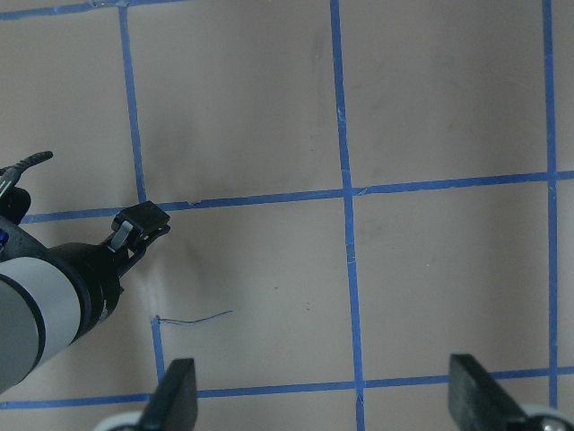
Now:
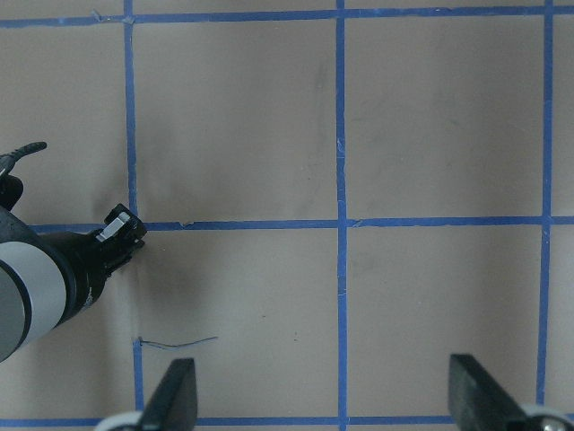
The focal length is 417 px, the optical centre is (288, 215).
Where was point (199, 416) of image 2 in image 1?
[218, 389]
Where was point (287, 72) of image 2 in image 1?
[283, 44]
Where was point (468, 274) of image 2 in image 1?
[476, 235]
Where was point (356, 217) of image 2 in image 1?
[361, 185]
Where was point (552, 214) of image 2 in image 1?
[558, 169]
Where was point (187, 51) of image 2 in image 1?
[183, 31]
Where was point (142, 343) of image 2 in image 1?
[160, 321]
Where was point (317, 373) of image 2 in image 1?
[331, 340]
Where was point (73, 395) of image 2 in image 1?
[98, 374]
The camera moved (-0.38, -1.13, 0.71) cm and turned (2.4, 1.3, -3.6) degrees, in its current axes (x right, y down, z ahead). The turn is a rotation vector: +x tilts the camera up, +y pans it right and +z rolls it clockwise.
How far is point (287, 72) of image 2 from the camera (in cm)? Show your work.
Match in image 1: (283, 44)
Lens distortion: small
With the camera's turn undone = (283, 44) rotated by (-2.4, -1.3, 3.6) degrees = (284, 64)
Parallax in y = 64 - 72 = -8 px, too small to triangulate
Depth by eye: about 48.0 cm
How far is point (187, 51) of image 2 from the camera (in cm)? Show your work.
Match in image 1: (183, 31)
Lens distortion: small
With the camera's turn undone = (183, 31) rotated by (-2.4, -1.3, 3.6) degrees = (186, 44)
Parallax in y = 44 - 51 = -7 px, too small to triangulate
Depth by eye: about 47.9 cm
